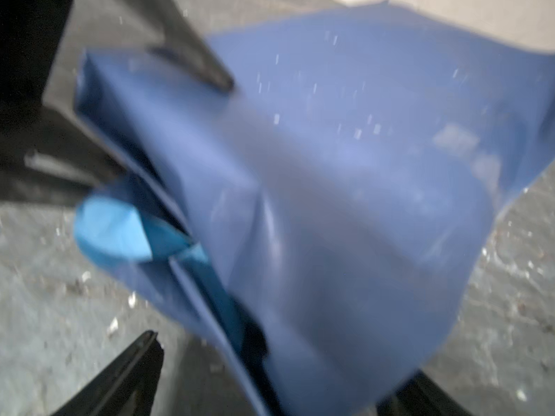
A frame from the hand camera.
What distance is pixel [65, 315] from the camera at?
Roughly 4.2 inches from the viewpoint.

Give an estimate of the distance between pixel [126, 312] and pixel [544, 272].
Approximately 10.2 inches.

I'm wondering how far pixel [128, 334] is from pixel [422, 115].
Straight line: 6.5 inches.

Tell me the distance between the camera and pixel [544, 272].
Roughly 6.6 inches.

please estimate depth for pixel [325, 104]
Approximately 4.2 inches.

